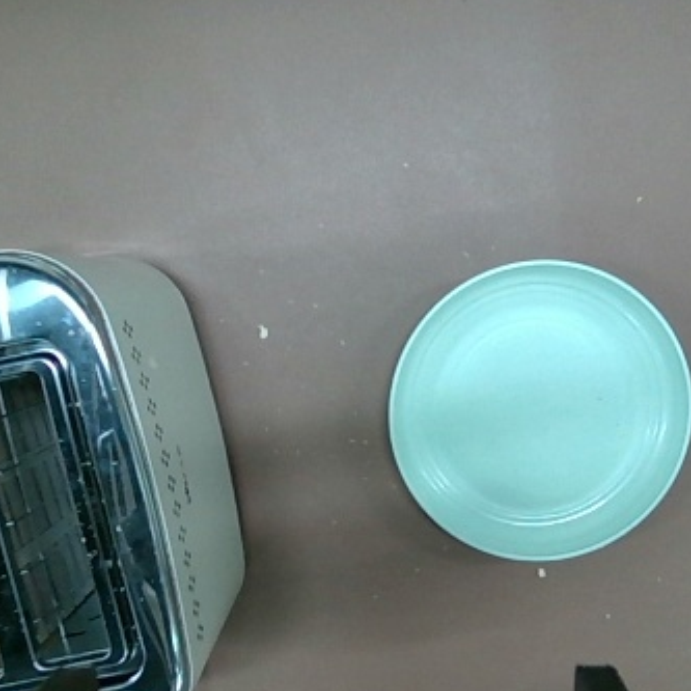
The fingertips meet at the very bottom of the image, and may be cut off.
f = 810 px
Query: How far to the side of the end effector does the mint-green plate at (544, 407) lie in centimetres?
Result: right: 11 cm
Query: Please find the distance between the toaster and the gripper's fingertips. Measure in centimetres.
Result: around 25 cm
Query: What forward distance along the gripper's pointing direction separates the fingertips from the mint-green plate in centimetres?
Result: around 38 cm
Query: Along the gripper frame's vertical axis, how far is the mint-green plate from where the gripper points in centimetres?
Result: up: 1 cm
